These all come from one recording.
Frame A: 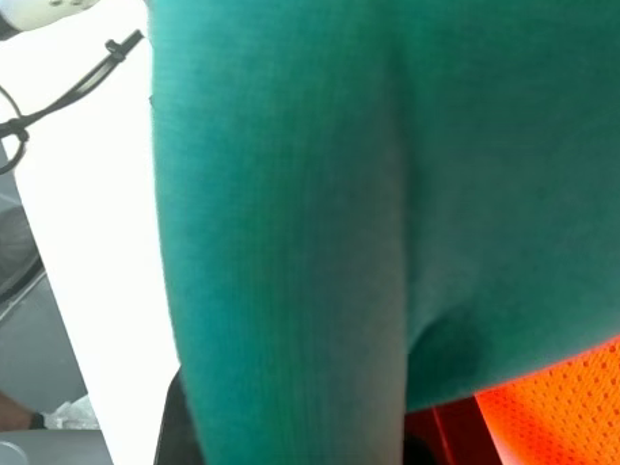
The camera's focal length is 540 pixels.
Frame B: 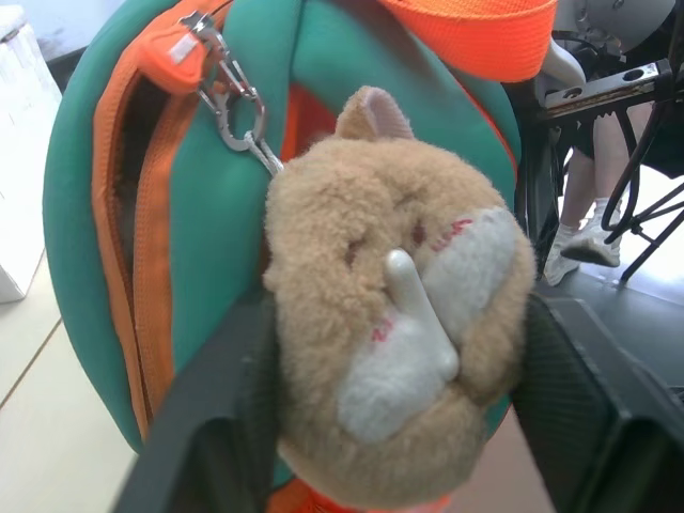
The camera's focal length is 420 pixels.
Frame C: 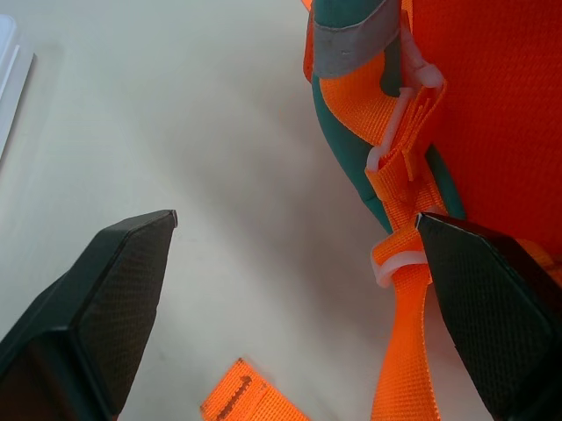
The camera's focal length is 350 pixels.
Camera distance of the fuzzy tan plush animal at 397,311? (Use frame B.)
7.4 cm.
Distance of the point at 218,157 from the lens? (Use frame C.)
20.9 cm.
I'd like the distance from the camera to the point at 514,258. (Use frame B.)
7.9 cm.
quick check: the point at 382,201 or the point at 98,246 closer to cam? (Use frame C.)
The point at 98,246.
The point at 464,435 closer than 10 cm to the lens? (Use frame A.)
Yes.
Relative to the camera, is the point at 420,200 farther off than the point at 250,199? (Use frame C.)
No.
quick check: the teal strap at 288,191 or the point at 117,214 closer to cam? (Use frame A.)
The teal strap at 288,191.
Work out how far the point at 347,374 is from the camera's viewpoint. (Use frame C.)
13.8 cm.
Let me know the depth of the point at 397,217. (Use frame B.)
7.9 cm.
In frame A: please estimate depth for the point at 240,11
4.7 cm.
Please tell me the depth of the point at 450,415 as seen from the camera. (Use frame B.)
7.2 cm.
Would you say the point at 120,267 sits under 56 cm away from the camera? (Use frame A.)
Yes.
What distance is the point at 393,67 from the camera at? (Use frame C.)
11.7 cm.
